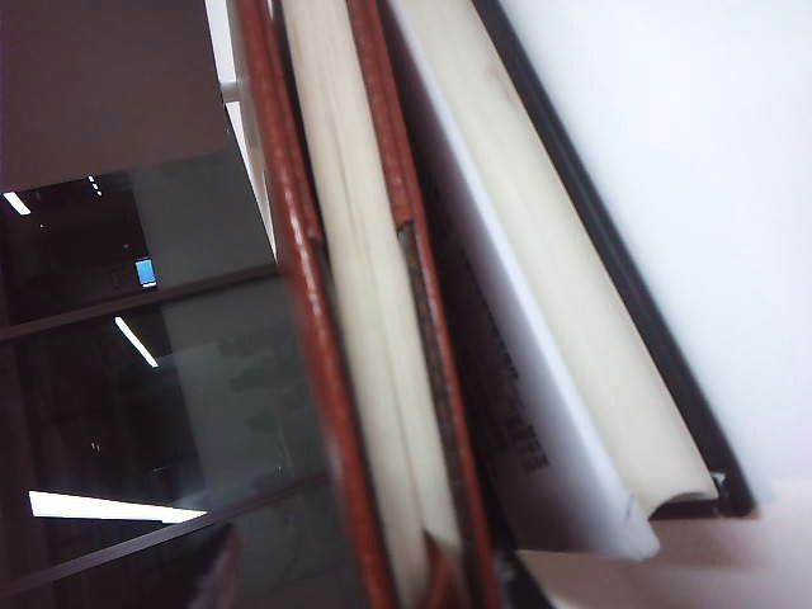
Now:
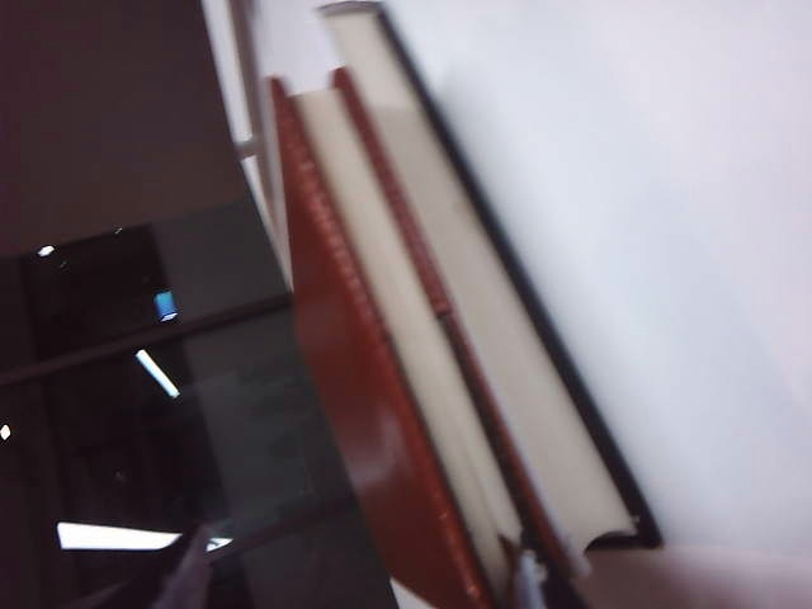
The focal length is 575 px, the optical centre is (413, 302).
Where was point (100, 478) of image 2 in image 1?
[74, 447]
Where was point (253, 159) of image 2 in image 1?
[238, 105]
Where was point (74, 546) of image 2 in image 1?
[46, 514]
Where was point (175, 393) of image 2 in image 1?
[154, 363]
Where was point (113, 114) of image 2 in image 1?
[81, 44]
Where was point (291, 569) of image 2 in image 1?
[267, 542]
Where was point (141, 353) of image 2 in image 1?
[118, 320]
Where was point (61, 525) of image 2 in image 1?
[33, 494]
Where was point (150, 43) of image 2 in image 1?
out of view
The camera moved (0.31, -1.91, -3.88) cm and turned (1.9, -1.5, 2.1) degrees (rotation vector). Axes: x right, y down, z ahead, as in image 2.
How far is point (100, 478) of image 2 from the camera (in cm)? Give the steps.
Match in image 1: (74, 447)
Lens distortion: small
With the camera's turn undone = (74, 447) rotated by (-1.9, 1.5, -2.1) degrees = (97, 477)
Shift in x = 97 − 100 = -3 px, too small to triangulate
Depth ≈ 285.9 cm
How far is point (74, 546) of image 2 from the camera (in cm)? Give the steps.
Match in image 1: (46, 514)
Lens distortion: small
With the camera's turn undone = (46, 514) rotated by (-1.9, 1.5, -2.1) degrees = (70, 545)
Shift in x = 70 − 74 = -4 px, too small to triangulate
Depth ≈ 274.0 cm
